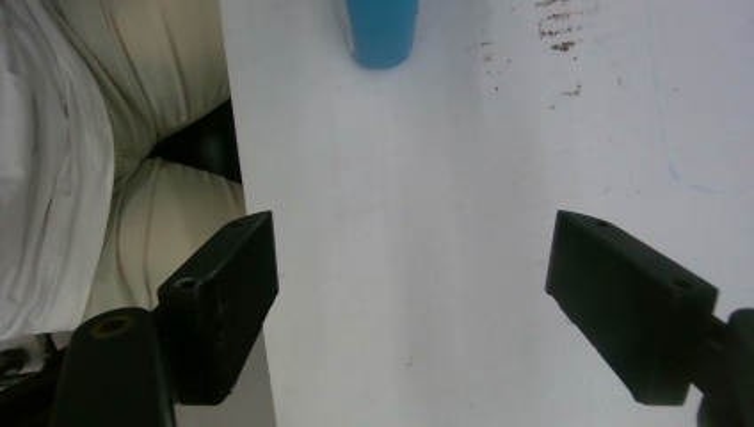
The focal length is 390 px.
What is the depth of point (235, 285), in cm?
7.8
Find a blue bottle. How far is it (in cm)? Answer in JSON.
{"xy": [377, 20], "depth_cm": 19.8}
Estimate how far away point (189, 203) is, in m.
0.398
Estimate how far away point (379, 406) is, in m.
0.269
